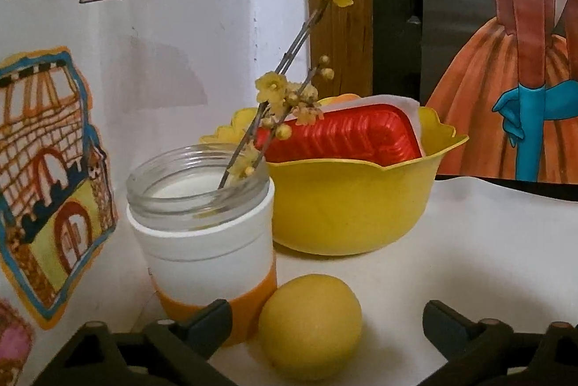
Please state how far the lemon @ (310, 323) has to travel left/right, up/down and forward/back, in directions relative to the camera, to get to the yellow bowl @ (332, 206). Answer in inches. Right 0.5 inches, up 2.4 inches and forward 2.3 inches
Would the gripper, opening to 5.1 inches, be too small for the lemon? No
